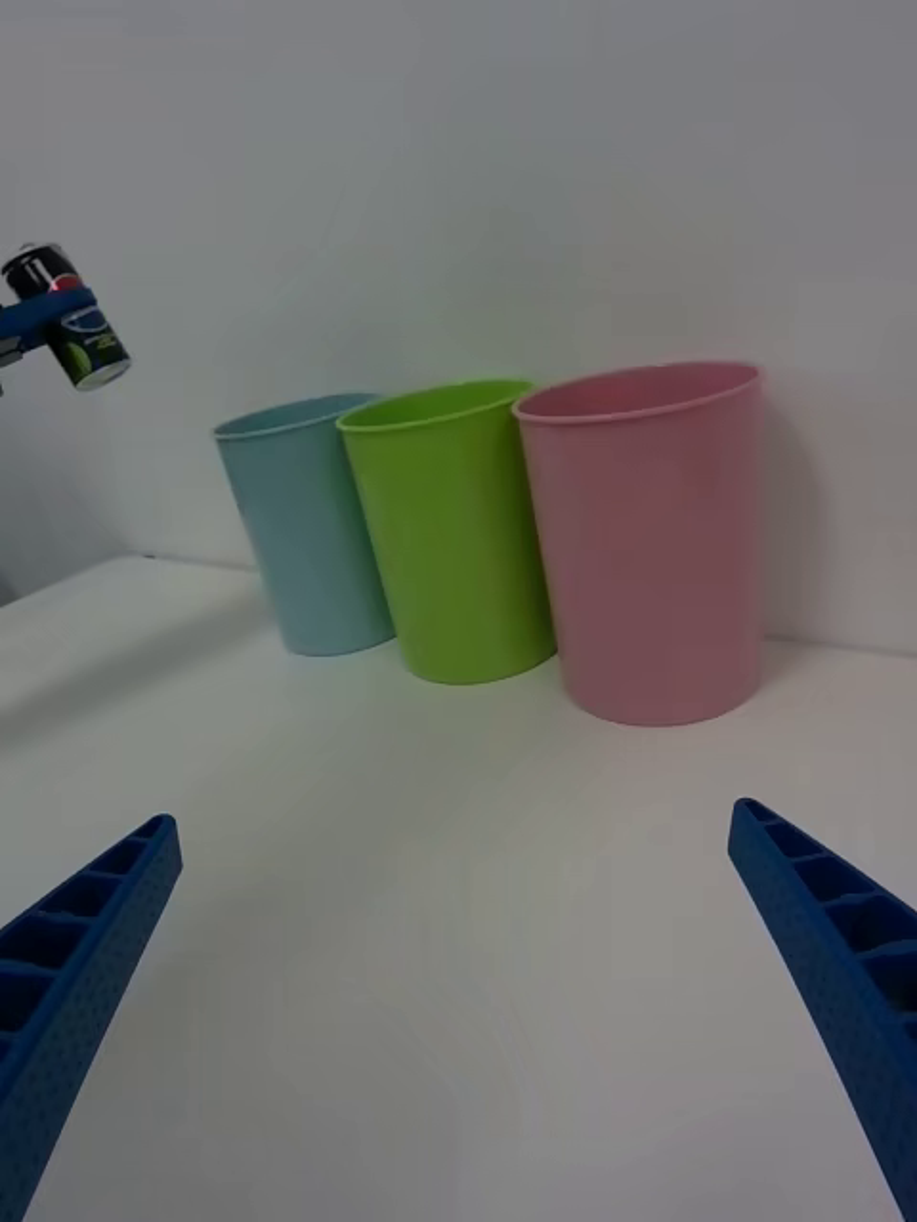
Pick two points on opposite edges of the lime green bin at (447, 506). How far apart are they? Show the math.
Real span ≈ 24.7 cm
Opposite edges: (430, 391), (496, 679)
Span in pixels = √((496 - 430)² + (679 - 391)²) = 295 px
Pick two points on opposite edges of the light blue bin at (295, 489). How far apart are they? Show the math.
Real span ≈ 24.0 cm
Opposite edges: (293, 403), (313, 653)
Span in pixels = √((313 - 293)² + (653 - 403)²) = 251 px
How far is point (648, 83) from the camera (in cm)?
43.8
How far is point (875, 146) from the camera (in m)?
0.390
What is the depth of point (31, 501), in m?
1.235
